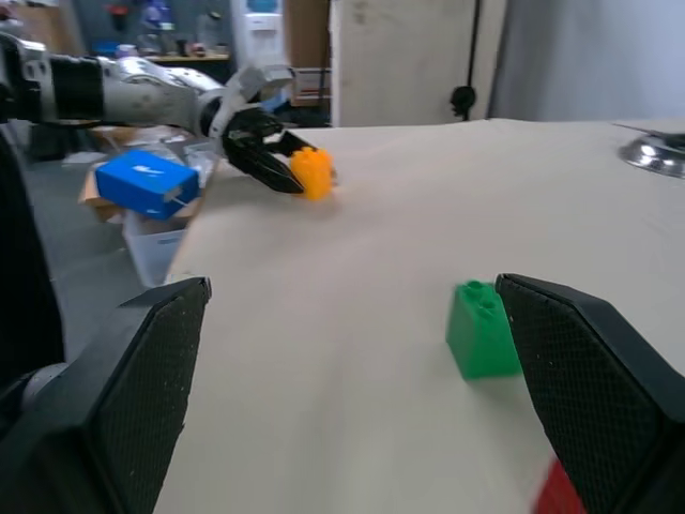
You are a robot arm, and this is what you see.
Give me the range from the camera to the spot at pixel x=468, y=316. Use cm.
21.1cm
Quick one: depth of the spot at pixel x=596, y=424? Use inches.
2.6in
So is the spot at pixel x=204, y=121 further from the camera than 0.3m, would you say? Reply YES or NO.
YES
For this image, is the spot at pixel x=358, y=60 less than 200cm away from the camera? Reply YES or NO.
YES
